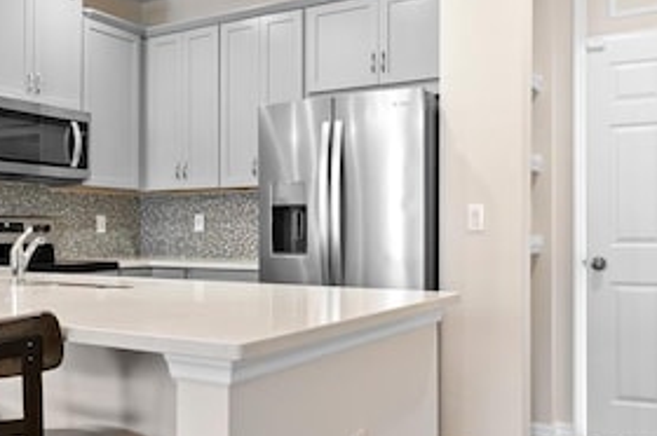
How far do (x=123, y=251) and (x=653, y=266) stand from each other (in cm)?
337

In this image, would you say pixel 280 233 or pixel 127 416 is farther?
pixel 280 233

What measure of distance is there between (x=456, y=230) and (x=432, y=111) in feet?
1.91

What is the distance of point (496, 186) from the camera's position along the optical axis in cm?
357

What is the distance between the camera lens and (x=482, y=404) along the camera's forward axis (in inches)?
140

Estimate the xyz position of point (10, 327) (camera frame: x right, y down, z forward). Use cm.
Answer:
(-56, 19, 126)

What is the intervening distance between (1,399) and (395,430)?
110 cm

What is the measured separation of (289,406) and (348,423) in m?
0.29

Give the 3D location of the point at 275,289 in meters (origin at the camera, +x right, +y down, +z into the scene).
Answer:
(-0.17, 0.22, 2.29)

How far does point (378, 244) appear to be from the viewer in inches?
144

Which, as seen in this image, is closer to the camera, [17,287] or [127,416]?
[127,416]

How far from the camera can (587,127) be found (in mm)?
4083

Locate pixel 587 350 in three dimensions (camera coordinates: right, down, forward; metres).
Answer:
(1.31, 0.69, 4.05)

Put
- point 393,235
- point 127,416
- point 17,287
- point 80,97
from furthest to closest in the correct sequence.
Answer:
point 80,97 > point 393,235 > point 17,287 > point 127,416

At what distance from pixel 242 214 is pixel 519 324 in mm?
2247

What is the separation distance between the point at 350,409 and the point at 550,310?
2563mm

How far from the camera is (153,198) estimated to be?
18.1 ft

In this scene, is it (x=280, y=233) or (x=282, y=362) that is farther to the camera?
(x=280, y=233)

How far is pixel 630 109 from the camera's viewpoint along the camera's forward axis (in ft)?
13.1

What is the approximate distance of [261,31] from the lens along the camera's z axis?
4.76 m

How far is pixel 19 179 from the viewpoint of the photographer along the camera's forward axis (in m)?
4.07

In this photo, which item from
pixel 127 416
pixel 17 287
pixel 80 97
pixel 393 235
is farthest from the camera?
pixel 80 97

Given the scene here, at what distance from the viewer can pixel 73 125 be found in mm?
4397
